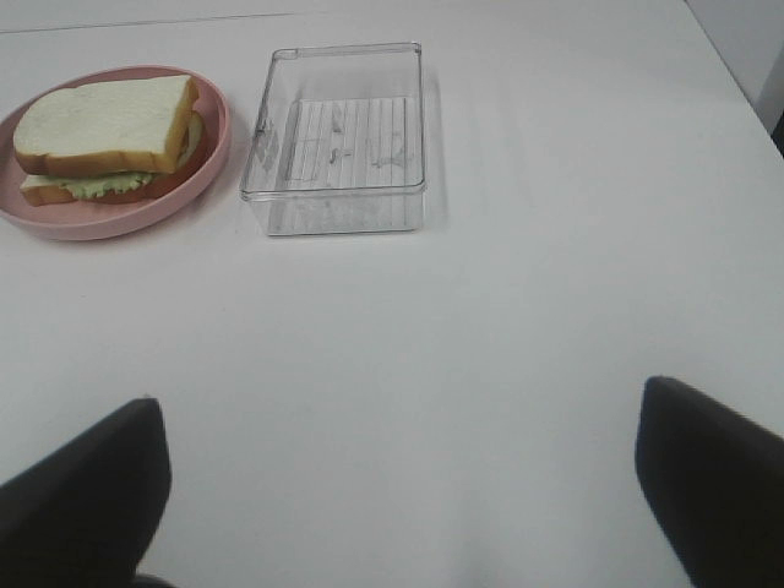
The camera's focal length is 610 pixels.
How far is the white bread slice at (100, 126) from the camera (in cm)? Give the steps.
Actual size ≈ 13.4 cm
Opposite edges: (17, 130), (187, 123)
Size in the image = √((187 − 17)² + (130 − 123)²) = 170 px
Depth = focal length × actual size ÷ size in the image = 610 × 13.4 ÷ 170 = 48.1 cm
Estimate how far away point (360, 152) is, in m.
0.52
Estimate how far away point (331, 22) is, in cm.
65.4
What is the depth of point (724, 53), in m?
0.56
